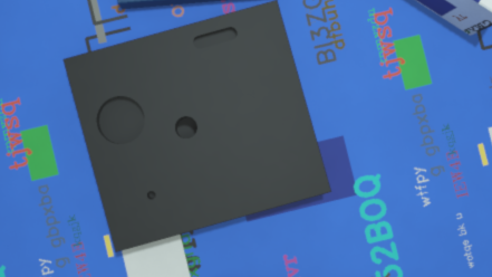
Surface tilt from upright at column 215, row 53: 90 deg
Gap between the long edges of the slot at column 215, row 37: 0.8 cm
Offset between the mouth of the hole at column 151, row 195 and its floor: 0.7 cm
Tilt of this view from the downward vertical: 4 deg
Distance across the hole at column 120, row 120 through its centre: 2.8 cm
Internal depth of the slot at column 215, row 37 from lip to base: 0.5 cm
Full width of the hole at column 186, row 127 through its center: 1.3 cm
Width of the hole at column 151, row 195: 0.5 cm
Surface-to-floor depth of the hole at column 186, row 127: 1.6 cm
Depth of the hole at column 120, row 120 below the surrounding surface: 0.6 cm
